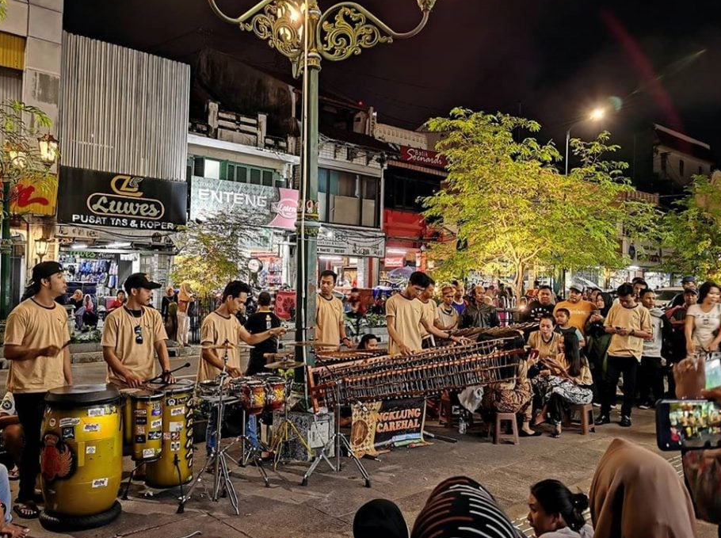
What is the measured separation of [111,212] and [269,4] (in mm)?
15464

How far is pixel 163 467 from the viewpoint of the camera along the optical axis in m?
5.77

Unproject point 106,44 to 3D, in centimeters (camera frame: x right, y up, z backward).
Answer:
(-955, 842, -2186)

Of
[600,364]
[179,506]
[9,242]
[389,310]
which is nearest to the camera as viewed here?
[179,506]

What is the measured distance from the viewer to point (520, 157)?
17.3 meters

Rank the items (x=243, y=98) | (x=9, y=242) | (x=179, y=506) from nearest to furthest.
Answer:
(x=179, y=506), (x=9, y=242), (x=243, y=98)

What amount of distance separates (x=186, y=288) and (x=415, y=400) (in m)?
13.4

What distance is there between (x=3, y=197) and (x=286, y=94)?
18.7 metres

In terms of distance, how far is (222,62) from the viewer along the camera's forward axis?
31.3m

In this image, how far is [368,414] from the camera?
289 inches

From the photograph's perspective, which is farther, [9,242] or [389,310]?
[9,242]

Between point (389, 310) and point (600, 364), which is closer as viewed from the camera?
point (389, 310)

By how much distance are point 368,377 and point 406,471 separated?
1172mm

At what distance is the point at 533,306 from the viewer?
12651 mm

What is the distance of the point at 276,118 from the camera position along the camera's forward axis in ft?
101

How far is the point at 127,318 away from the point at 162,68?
20054 millimetres

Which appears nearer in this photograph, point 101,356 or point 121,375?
point 121,375

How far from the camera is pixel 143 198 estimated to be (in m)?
21.9

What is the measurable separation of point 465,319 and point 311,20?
649 centimetres

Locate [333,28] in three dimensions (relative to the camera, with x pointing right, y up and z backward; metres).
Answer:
(-0.35, 3.17, -7.72)

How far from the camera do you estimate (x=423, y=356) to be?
7.57 metres

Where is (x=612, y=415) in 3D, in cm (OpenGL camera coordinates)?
(443, -258, -1026)

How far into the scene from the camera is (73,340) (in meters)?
15.4
